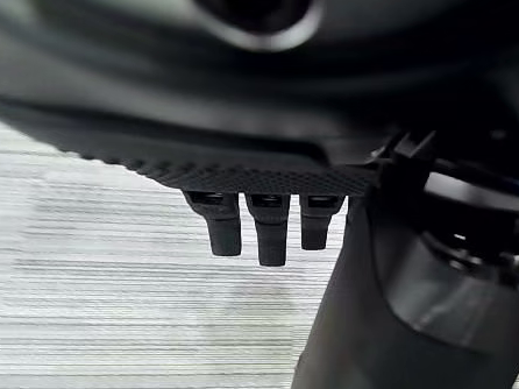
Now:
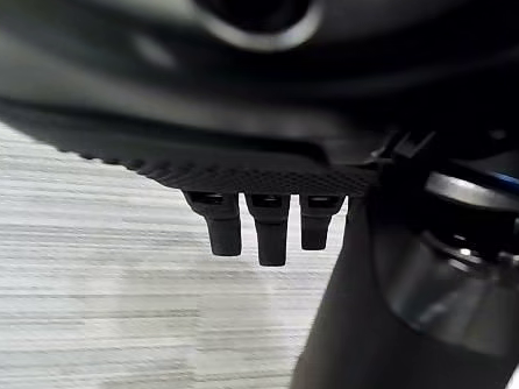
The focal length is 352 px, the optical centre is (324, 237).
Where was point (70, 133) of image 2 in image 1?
on the gripper
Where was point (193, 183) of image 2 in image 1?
on the gripper
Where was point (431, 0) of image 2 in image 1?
on the gripper
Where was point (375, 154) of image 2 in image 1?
on the gripper
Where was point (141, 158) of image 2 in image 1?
on the gripper
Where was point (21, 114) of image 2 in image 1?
on the gripper
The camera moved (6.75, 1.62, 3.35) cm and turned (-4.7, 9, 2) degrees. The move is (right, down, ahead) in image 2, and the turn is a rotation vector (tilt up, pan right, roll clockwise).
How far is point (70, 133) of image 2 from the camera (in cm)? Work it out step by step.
Same point in image 1: it moves with the camera, so can't triangulate
Depth ≈ 6.5 cm
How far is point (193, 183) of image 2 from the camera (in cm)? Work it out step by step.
Same point in image 1: it moves with the camera, so can't triangulate
Depth ≈ 8.8 cm
